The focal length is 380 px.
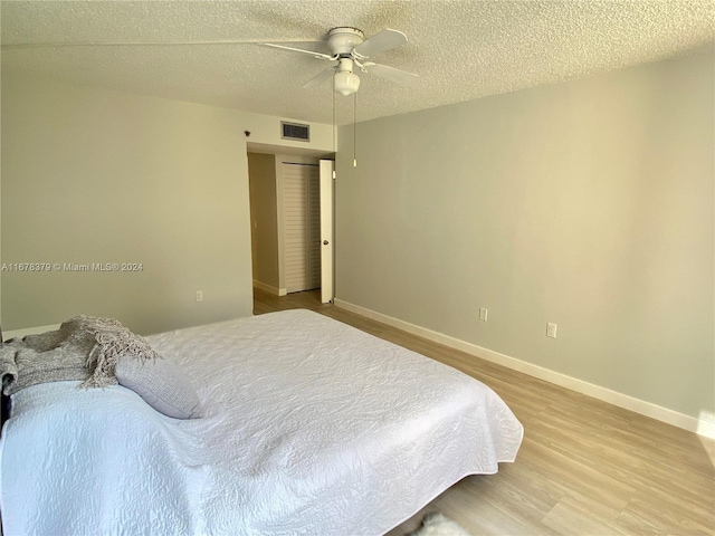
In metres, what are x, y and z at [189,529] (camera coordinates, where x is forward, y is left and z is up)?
(1.13, 0.50, -0.78)

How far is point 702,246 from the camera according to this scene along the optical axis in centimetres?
242

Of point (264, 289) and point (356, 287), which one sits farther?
point (264, 289)

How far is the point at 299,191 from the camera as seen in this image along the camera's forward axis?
5918mm

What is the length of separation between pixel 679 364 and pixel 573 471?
1167 mm

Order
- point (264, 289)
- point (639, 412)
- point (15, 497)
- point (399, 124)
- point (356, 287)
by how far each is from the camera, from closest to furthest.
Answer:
point (15, 497) → point (639, 412) → point (399, 124) → point (356, 287) → point (264, 289)

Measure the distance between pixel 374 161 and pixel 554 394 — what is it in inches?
122

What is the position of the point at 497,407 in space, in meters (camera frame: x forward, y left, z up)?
(2.00, -0.73, -0.73)

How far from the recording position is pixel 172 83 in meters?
3.17

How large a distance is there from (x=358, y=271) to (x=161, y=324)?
7.87 feet

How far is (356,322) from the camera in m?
4.77

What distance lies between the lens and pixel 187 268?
13.3 ft

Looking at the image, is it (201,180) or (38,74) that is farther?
(201,180)

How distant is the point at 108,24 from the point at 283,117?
2.49 m

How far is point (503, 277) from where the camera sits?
11.5 ft

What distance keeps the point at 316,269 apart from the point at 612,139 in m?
4.54

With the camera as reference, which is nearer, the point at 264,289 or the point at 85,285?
the point at 85,285

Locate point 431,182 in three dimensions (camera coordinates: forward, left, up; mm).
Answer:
(4008, -781, 898)

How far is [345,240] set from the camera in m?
5.22

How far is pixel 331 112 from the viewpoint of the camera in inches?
166

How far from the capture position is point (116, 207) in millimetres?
3572

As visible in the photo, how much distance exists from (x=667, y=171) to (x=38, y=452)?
11.4 feet

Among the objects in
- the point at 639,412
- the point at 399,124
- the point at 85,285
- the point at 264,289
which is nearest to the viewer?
the point at 639,412
